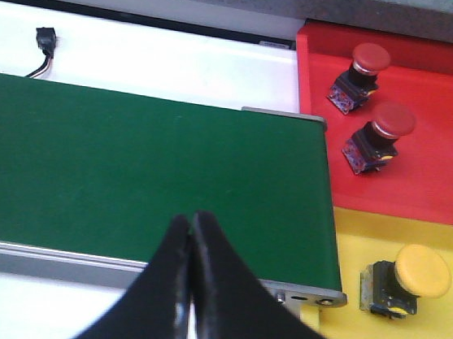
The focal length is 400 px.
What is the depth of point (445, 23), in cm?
44.9
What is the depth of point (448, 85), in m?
0.504
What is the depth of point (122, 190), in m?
0.305
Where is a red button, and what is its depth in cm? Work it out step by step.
Location: (370, 55)
Opposite edges: (353, 57), (389, 57)
Span in pixels = 389 - 353 = 36 px
Real span ≈ 3.6 cm
Depth = focal length * real span / span in pixels = 400 * 3.6 / 36 = 40.0 cm
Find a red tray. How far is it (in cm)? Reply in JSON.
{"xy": [412, 187], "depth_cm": 41.0}
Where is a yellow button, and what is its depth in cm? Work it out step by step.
Location: (423, 274)
Opposite edges: (423, 245), (423, 297)
Span in pixels = 297 - 245 = 52 px
Real span ≈ 3.6 cm
Depth = focal length * real span / span in pixels = 400 * 3.6 / 52 = 27.7 cm
